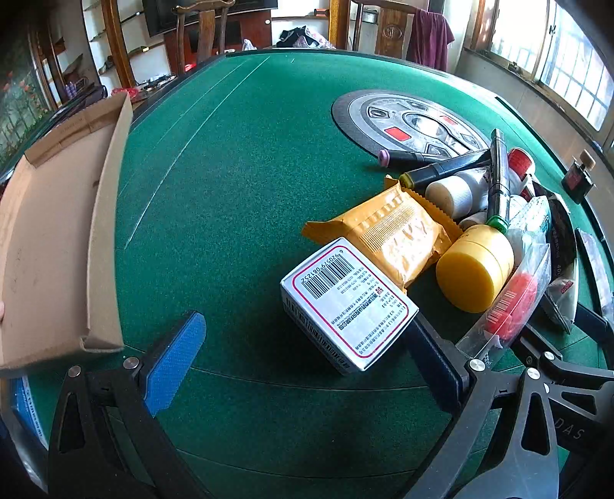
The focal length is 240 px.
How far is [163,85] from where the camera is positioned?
1531mm

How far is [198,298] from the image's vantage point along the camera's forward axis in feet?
0.394

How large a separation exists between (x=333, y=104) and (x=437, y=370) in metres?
0.282

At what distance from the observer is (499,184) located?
0.114 metres

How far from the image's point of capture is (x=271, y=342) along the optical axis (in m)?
0.109

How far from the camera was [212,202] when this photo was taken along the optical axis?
0.158 m

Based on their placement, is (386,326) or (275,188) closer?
(386,326)

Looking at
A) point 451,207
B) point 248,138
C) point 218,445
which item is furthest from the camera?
point 248,138

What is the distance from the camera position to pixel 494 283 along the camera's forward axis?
91mm

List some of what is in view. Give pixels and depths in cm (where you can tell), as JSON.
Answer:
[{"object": "green table", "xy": [230, 173], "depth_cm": 17.4}, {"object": "white barcode box", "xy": [347, 303], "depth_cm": 8.8}, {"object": "open cardboard box", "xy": [50, 246]}]

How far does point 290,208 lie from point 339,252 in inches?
2.62

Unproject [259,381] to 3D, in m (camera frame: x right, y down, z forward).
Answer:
(-0.021, 0.062, 0.099)

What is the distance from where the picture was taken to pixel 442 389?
0.065 metres

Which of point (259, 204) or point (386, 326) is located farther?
point (259, 204)

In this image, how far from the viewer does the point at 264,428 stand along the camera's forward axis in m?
0.086

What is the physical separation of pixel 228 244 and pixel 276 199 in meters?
0.045

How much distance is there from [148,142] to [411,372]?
32.7cm

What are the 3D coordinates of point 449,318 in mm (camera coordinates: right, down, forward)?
(83, 39, 112)
